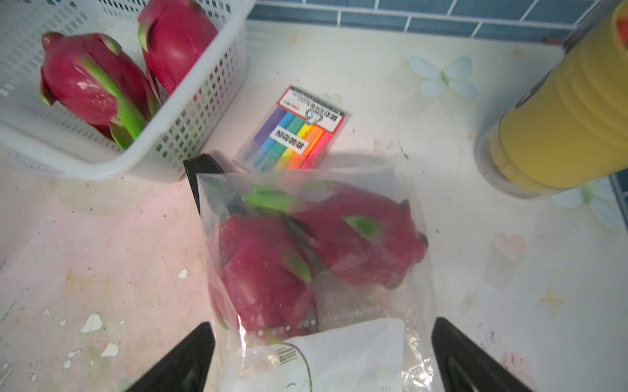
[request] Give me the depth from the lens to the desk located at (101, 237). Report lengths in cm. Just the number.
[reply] 27
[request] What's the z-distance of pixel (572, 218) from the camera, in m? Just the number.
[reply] 0.28
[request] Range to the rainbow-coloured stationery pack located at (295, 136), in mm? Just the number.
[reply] 300
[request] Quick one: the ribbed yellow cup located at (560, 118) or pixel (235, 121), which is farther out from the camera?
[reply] pixel (235, 121)
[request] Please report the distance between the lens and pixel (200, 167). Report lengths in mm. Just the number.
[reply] 268
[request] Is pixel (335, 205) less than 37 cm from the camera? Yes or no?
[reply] yes
